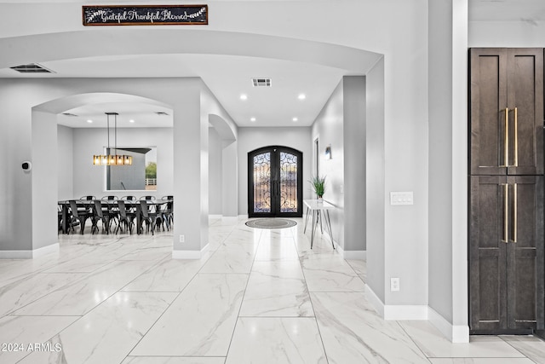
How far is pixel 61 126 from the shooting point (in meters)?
9.51

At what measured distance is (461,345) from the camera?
7.89 feet

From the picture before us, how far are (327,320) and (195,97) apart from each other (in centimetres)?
400

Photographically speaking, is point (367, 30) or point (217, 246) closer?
point (367, 30)

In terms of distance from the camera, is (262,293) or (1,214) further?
(1,214)

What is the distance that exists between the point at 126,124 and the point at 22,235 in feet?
16.9

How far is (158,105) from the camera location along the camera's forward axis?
5312mm

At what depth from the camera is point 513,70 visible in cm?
246

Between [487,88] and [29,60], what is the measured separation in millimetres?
4757

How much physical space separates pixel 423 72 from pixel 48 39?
3748mm

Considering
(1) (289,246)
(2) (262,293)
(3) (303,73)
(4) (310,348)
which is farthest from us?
(1) (289,246)

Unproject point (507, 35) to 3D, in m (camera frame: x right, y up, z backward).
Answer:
(2.24, 1.40, -2.80)

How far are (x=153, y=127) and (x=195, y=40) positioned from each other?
25.4ft

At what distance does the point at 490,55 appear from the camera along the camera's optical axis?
2.46m

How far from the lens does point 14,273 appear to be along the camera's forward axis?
14.3ft

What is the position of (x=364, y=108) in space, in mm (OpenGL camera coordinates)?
(1607, 1274, -5105)

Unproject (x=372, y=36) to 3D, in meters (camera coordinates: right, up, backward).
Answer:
(0.97, 1.42, -2.85)

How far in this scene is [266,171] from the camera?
10.5m

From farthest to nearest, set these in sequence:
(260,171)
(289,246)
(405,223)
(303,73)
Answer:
(260,171) > (289,246) > (303,73) > (405,223)

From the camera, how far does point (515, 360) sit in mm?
2203

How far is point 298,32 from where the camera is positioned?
286 cm

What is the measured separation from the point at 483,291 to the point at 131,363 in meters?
2.86
